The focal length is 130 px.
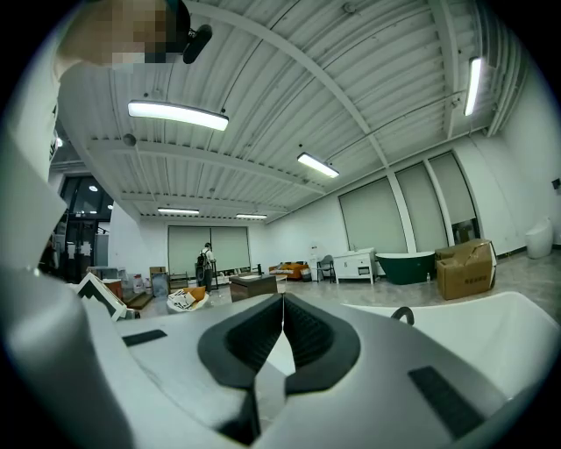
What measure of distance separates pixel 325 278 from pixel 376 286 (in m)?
1.796

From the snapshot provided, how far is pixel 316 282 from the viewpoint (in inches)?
150.84

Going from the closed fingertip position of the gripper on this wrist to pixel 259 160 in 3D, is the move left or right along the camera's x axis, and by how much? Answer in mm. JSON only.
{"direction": "left", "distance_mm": 459}

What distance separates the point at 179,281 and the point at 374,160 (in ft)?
23.283

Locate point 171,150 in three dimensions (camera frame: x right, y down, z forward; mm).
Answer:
(-1770, -1217, 1562)

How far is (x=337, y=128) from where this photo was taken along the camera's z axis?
1.864 metres

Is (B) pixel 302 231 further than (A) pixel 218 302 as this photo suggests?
Yes

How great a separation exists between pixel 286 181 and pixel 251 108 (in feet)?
5.871

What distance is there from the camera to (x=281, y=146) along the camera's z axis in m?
2.227

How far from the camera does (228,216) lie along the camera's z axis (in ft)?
17.574

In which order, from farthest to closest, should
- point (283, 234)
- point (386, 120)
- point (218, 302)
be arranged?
point (283, 234), point (218, 302), point (386, 120)

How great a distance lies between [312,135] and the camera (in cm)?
201.7

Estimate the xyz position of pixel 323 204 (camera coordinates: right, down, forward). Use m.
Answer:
(1.421, -0.759, 4.414)

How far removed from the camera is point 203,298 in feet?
7.853

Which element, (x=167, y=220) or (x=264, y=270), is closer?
(x=167, y=220)

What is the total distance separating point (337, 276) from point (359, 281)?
0.621m

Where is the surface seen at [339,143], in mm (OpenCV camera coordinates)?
(1116, -1635, 2227)

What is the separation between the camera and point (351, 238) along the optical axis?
12.025ft

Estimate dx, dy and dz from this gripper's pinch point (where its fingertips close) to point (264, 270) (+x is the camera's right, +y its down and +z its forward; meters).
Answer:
(-0.849, 1.988, 5.857)

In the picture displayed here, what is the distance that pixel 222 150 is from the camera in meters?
2.051

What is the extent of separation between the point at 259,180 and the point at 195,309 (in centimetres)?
317.7

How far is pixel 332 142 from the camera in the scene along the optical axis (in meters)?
2.204

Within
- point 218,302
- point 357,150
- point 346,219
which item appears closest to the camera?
point 357,150

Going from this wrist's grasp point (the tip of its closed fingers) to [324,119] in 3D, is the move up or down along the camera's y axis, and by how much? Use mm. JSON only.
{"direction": "up", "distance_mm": 1732}

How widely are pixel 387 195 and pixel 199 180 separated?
4.684m

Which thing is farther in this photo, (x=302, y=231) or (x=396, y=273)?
(x=302, y=231)

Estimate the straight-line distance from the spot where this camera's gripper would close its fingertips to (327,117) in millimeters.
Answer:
2441
